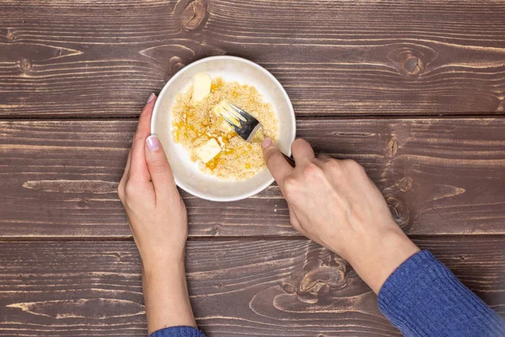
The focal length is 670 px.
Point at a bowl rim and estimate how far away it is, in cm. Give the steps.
Pixel: (236, 60)
Edges: (223, 55), (226, 200)
Size in the image = sqrt((226 - 223)**2 + (200 - 55)**2) = 145 px
Real size ~ 15.0 cm
Depth = focal length * real size / size in the image = 670 * 15.0 / 145 = 69.3 cm
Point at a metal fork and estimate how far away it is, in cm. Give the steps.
Pixel: (245, 125)
Edges: (223, 107), (294, 164)
Size in the image = sqrt((294 - 223)**2 + (164 - 107)**2) = 91 px
Real size ~ 9.6 cm
Depth = focal length * real size / size in the image = 670 * 9.6 / 91 = 70.7 cm
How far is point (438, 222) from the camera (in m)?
0.741
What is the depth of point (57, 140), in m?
0.732
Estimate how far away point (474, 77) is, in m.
0.734
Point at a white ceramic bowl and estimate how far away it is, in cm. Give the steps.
Pixel: (181, 155)
Edges: (193, 194), (250, 61)
Size in the image = sqrt((250 - 193)**2 + (194 - 61)**2) = 145 px
Real size ~ 15.5 cm
Depth = focal length * real size / size in the image = 670 * 15.5 / 145 = 71.6 cm
